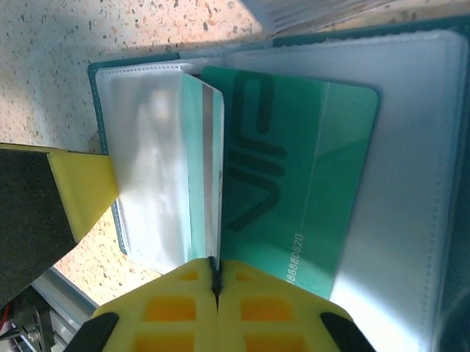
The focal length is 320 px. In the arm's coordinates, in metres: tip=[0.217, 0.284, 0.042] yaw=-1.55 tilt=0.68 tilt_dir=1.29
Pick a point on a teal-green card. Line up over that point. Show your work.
Teal-green card: pixel (297, 133)
Spot straight below the gripper: (265, 239)
Gap right in the image ≈ 0.010 m
Gap up in the image ≈ 0.039 m
Image right, in the arm's axes = (cos(yaw), sin(yaw)) = (cos(-1.55), sin(-1.55)) = (0.021, -1.000)
Image up, in the arm's axes = (-sin(yaw), cos(yaw)) = (1.000, 0.021)
Move = gap right × image right + gap up × image up = 0.010 × (0.021, -1.000) + 0.039 × (1.000, 0.021) = (0.039, -0.009) m
Target = tip + move = (0.217, 0.284) + (0.039, -0.009) = (0.256, 0.275) m
Distance to move = √(0.039² + (-0.009)²) = 0.040 m
Already lined up (within 0.02 m)? 0.040 ≥ 0.02, so no
